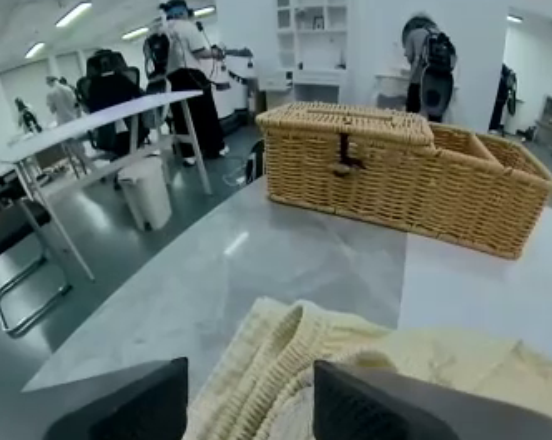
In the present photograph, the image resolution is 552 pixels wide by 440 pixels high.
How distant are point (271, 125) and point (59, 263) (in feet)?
4.696

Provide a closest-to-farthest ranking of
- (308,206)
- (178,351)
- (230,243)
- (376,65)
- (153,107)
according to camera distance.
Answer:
1. (178,351)
2. (230,243)
3. (308,206)
4. (153,107)
5. (376,65)

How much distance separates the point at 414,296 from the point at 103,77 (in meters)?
2.361

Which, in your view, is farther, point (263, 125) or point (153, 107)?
point (153, 107)

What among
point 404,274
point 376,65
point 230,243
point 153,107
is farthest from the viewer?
point 376,65

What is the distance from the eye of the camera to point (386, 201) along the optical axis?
0.255 metres

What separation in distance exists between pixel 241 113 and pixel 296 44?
1.231m

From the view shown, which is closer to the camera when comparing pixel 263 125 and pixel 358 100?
pixel 263 125

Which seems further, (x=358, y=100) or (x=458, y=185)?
(x=358, y=100)

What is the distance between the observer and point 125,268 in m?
1.253

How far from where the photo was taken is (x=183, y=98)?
1.394m

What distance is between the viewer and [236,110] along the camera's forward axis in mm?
3450

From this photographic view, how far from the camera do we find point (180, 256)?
9.27 inches

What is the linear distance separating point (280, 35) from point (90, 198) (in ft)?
10.399

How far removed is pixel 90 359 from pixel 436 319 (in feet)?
0.873

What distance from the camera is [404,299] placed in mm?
188

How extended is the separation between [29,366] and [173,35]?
2.480m

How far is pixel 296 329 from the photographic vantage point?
141 mm

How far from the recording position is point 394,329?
16.6cm

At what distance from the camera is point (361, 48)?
2881mm

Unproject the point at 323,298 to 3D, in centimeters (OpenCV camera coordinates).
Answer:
(3.8, 6.1, 19.3)

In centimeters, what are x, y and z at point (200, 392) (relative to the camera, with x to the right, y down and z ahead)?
(-4.5, 10.5, 12.8)

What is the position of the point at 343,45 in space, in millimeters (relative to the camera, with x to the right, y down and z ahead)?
(901, -2257, 2914)
